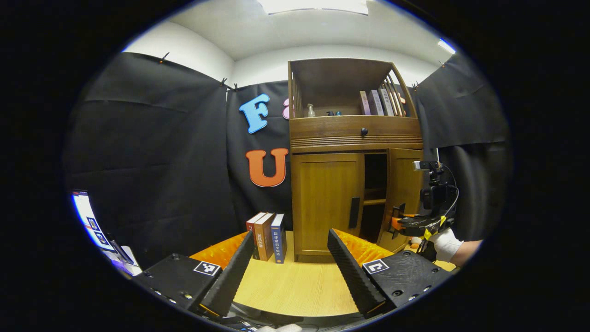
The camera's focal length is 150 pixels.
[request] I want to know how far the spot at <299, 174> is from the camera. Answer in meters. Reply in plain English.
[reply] That's 0.531 m.
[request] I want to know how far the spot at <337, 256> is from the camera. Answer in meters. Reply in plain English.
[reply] That's 0.110 m.
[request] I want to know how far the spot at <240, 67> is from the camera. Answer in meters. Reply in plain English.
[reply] That's 1.359 m.
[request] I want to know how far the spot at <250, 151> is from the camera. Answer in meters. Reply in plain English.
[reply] That's 1.030 m.
